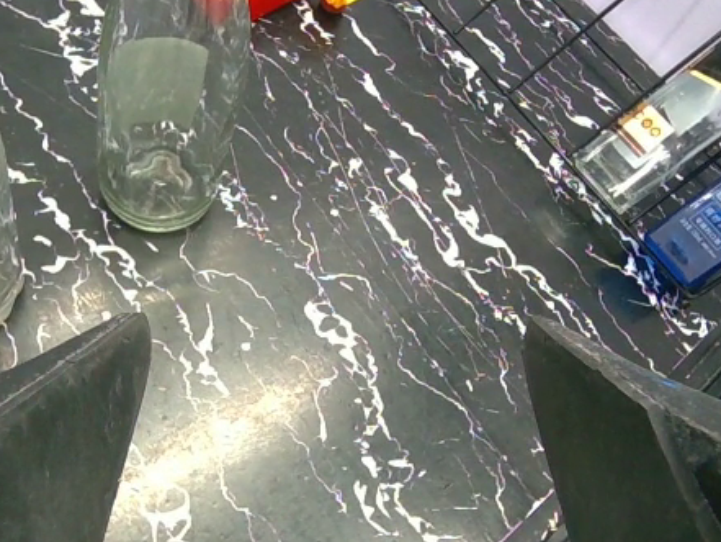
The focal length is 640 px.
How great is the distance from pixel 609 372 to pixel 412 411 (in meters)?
0.344

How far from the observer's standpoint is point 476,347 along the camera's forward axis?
1.593 feet

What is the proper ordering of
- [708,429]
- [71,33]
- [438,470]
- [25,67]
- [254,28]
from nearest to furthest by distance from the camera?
1. [708,429]
2. [438,470]
3. [25,67]
4. [71,33]
5. [254,28]

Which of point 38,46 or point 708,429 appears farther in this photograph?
point 38,46

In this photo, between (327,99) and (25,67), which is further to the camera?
(327,99)

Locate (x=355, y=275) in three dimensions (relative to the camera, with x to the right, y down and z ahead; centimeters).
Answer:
(-0.4, 0.3, 48.0)

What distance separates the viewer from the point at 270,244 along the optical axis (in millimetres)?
468

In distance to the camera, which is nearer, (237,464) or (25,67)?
(237,464)

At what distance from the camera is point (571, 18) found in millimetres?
772

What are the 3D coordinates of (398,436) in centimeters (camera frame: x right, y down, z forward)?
(2.5, 10.9, 43.0)

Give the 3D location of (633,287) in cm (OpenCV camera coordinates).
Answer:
(24.3, 1.4, 57.5)

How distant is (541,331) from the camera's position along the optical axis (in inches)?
5.55

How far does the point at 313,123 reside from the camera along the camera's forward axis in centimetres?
54.2

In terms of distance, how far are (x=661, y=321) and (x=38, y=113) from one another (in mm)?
536

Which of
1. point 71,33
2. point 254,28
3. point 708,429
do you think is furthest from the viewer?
point 254,28

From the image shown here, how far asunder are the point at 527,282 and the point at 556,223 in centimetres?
8.1

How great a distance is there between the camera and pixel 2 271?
1.113 feet

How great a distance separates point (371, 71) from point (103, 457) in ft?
1.750

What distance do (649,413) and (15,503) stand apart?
90 mm

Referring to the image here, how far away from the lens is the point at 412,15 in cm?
66.7

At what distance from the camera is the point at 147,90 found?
33.3 cm

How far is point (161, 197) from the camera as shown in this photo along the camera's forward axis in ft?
1.338

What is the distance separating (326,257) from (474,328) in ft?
0.413
